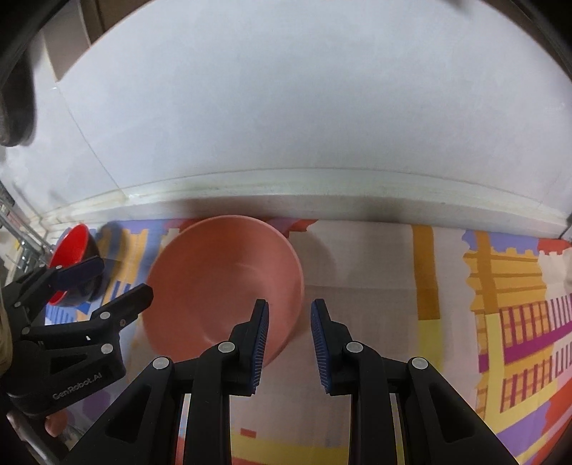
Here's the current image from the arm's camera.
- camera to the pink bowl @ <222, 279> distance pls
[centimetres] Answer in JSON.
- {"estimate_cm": 19}
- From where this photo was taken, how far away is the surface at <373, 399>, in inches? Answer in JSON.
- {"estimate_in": 2}
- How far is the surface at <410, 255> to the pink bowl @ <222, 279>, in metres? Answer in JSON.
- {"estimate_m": 0.18}
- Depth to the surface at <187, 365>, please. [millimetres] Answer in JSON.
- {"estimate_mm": 70}
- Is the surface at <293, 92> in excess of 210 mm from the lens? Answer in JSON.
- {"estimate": false}
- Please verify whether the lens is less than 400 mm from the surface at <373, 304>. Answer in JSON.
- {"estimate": true}
